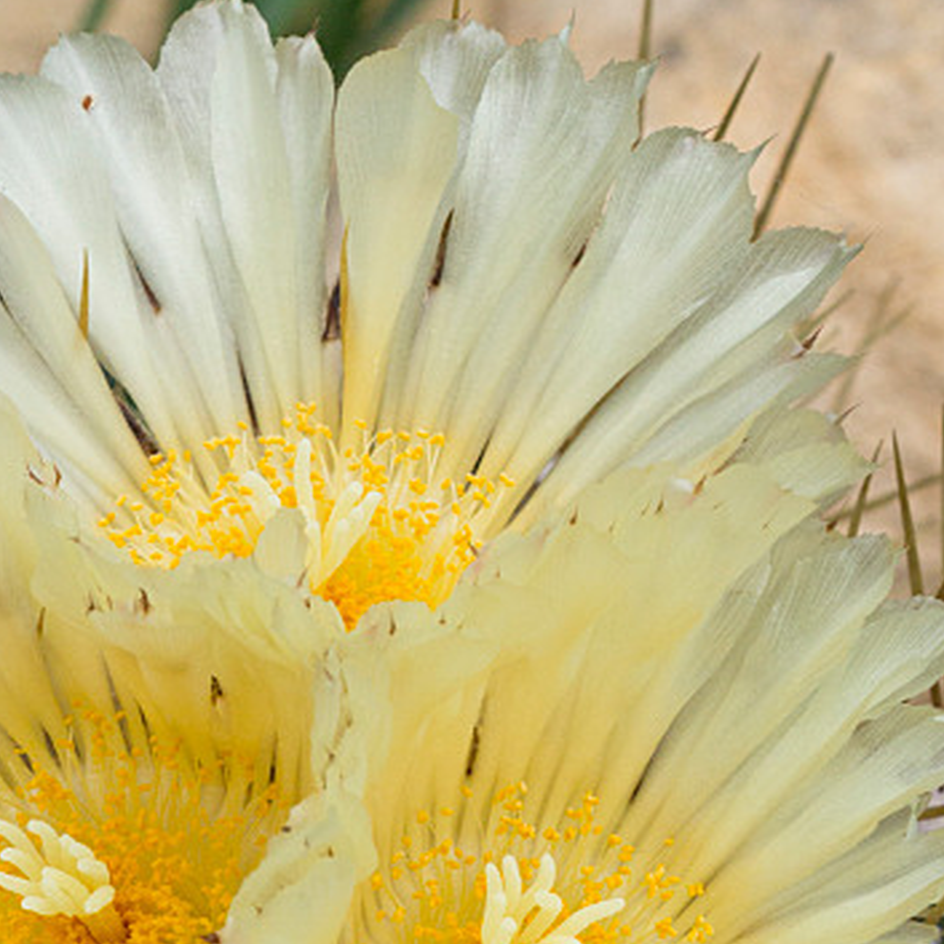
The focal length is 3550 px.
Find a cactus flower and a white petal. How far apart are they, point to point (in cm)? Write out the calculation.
Cactus flower: at (322, 295), depth ≈ 26.3 cm
White petal: at (113, 223), depth ≈ 25.9 cm
Gap in the image plane ≈ 1.6 cm
Depth gap = 26.3 − 25.9 = 0.4 cm
Distance = √(gap in the image plane² + depth gap²) = √(1.6² + 0.4²) = 1.6 cm
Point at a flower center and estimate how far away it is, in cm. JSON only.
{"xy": [78, 905], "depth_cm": 23.8}
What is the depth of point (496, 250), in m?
0.258
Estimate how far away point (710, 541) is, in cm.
23.4
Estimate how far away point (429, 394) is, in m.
0.264
